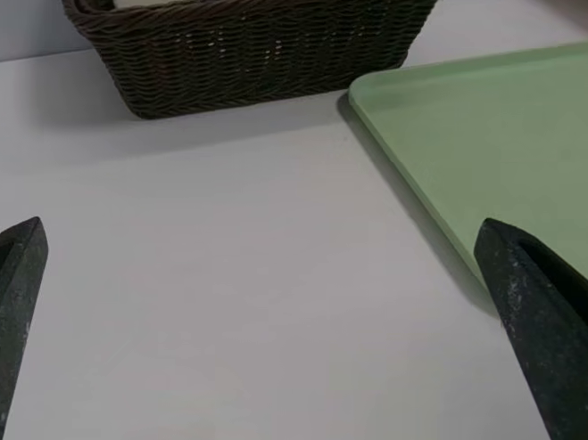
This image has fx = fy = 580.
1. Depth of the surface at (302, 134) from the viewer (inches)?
~17.4 inches
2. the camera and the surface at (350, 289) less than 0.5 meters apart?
yes
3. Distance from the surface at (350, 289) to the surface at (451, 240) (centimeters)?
~6.9 centimeters
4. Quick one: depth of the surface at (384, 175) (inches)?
~15.9 inches
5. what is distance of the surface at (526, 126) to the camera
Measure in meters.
~0.445 meters
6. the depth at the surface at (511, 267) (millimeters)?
~114 millimeters
